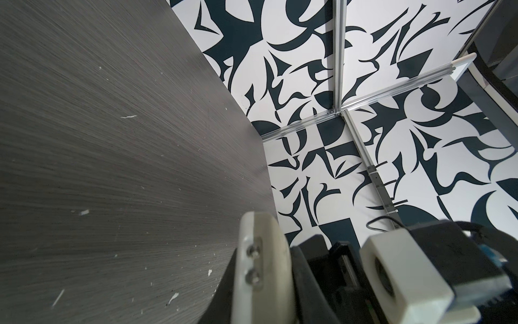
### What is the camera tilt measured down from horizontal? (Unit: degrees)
about 15 degrees

